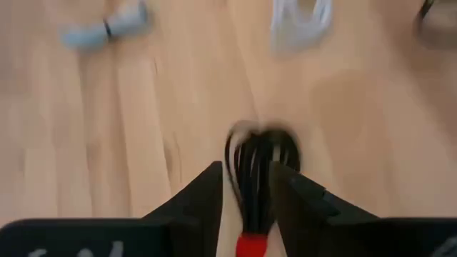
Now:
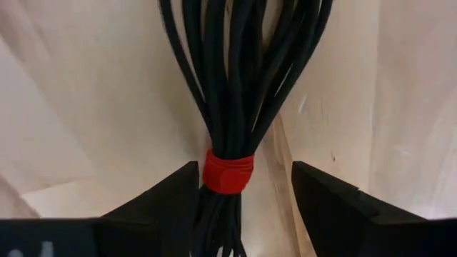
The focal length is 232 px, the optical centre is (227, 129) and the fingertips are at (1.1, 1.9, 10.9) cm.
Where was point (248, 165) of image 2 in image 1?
[264, 242]
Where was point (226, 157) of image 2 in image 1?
[249, 230]
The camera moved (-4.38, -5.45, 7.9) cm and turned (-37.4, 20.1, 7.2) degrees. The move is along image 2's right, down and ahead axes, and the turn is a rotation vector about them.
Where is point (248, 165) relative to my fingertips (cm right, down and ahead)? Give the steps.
In image 1: (264, 242)
Lens distortion: small
Without the rotation = (264, 242) rotated by (37.4, -20.1, -7.2) degrees = (183, 81)
Parallax in y = 81 - 165 = -84 px
Pixels from centre = 81 - 129 = -48 px
Depth = (focal length × move down - pixels from centre × move ahead) / parallax = (232 × (-5.45) - (-48) × 7.9) / (-84) = (-1264.4 - (-379.2)) / (-84) = -885.2 / (-84) = 10.5 cm
Right of the camera = (x - centre x) × depth / focal length = (248 - 227) × 10.5 / 232 = 1.0 cm
Down from the camera = (y - centre y) × depth / focal length = (165 - 129) × 10.5 / 232 = 1.6 cm
From the fingertips = (right, down, depth) - fingertips = (1.0, 1.6, 10.5) - (1.1, 1.9, 10.9) = (-0.1, -0.3, -0.4) cm
Between the fingers? yes
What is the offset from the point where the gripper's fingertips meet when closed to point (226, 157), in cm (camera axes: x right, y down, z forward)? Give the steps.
In image 1: (249, 230)
Lens distortion: small
Without the rotation = (249, 230) rotated by (37.4, -20.1, -7.2) degrees = (167, 73)
Parallax in y = 73 - 157 = -84 px
Pixels from centre = 73 - 129 = -56 px
Depth = (focal length × move down - pixels from centre × move ahead) / parallax = (232 × (-5.45) - (-56) × 7.9) / (-84) = (-1264.4 - (-442.4)) / (-84) = -822 / (-84) = 9.8 cm
Right of the camera = (x - centre x) × depth / focal length = (226 - 227) × 9.8 / 232 = 0.0 cm
Down from the camera = (y - centre y) × depth / focal length = (157 - 129) × 9.8 / 232 = 1.2 cm
From the fingertips = (right, down, depth) - fingertips = (0.0, 1.2, 9.8) - (1.1, 1.9, 10.9) = (-1.1, -0.7, -1.1) cm
Between the fingers? maybe
